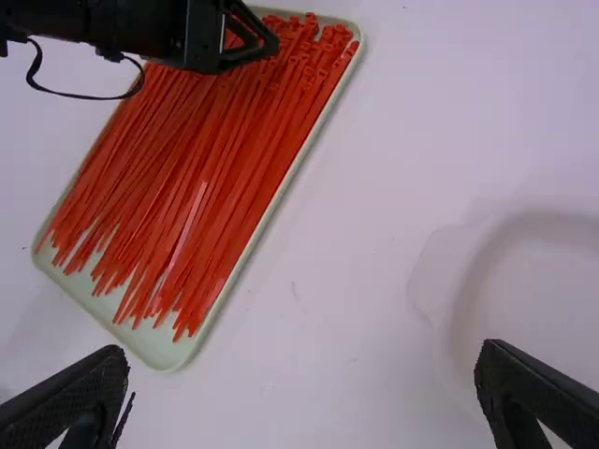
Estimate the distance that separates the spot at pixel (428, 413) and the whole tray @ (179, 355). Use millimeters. Somewhere around 205 mm.
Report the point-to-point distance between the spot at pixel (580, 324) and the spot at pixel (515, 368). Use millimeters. roughly 200 mm
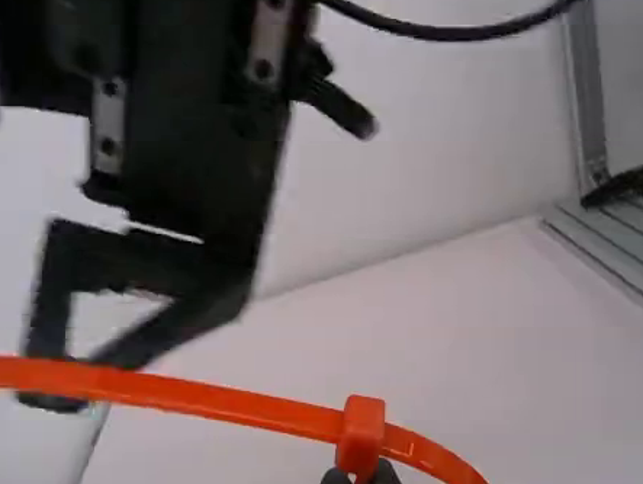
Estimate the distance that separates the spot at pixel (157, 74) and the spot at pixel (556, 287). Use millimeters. Somewhere around 649 mm.
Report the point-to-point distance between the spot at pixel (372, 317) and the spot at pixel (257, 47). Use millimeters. roughly 640 mm
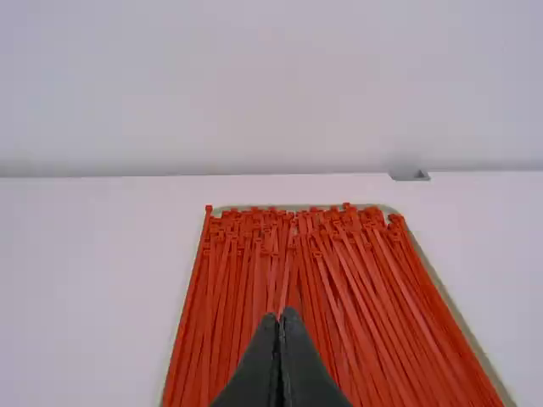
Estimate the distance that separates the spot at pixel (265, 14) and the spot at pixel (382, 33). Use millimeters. Somewhere around 172 mm.
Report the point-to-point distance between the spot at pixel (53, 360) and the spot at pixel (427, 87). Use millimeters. roughly 586 mm
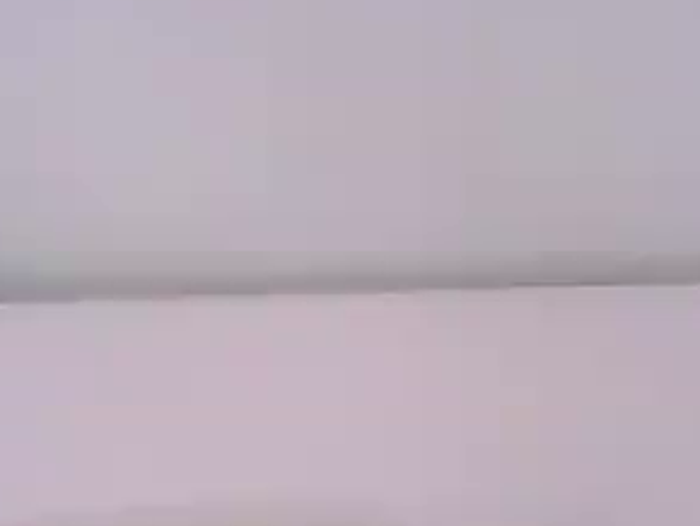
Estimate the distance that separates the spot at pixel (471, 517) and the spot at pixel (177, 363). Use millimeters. Somewhere around 192 mm.
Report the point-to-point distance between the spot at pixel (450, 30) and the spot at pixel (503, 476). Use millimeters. roughly 254 mm
